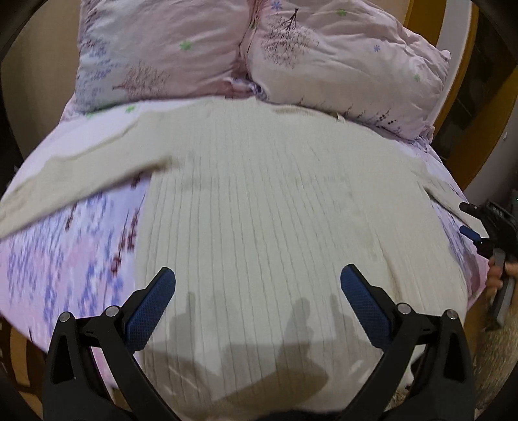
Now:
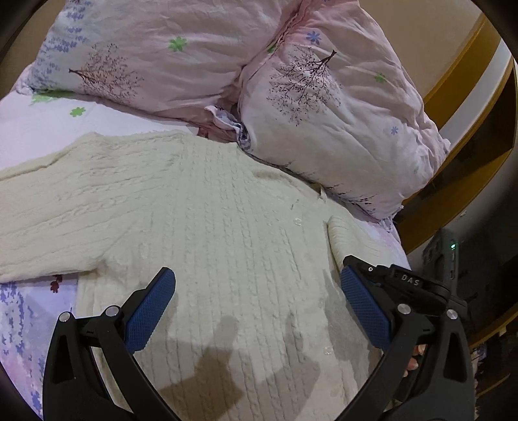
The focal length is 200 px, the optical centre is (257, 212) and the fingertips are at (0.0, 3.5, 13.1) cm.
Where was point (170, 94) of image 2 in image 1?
[194, 78]
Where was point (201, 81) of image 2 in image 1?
[213, 63]
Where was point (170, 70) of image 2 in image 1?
[187, 63]
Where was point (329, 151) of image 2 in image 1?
[326, 79]
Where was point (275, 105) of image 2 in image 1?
[272, 61]
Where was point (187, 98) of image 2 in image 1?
[208, 77]
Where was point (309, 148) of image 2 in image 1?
[309, 82]
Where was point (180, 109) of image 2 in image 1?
[206, 87]
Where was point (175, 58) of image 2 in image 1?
[188, 55]
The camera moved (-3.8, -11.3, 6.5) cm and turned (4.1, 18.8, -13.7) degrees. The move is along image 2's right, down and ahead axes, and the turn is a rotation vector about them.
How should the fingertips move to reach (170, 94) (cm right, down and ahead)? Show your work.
In image 1: (194, 78)
Lens distortion: too large to triangulate
Depth ≈ 22.7 cm
Right of the camera ≈ -12.3 cm
Down from the camera ≈ -16.5 cm
Offset = (right, down, depth) - fingertips = (-12.3, -16.5, 22.7) - (0.0, 3.5, 13.1) = (-12.3, -20.0, 9.6) cm
Between the fingers? no
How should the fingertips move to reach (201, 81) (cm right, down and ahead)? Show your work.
In image 1: (213, 63)
Lens distortion: too large to triangulate
Depth ≈ 23.7 cm
Right of the camera ≈ -8.1 cm
Down from the camera ≈ -18.8 cm
Offset = (right, down, depth) - fingertips = (-8.1, -18.8, 23.7) - (0.0, 3.5, 13.1) = (-8.1, -22.3, 10.6) cm
Between the fingers? no
